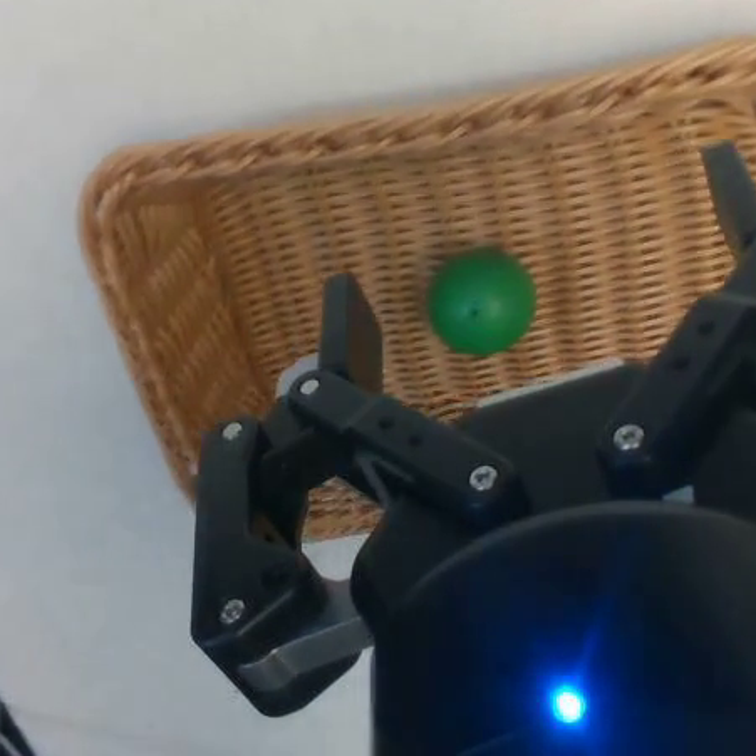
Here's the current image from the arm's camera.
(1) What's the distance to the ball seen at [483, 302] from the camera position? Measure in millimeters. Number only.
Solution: 406
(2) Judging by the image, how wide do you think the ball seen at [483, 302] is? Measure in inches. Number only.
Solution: 1.8
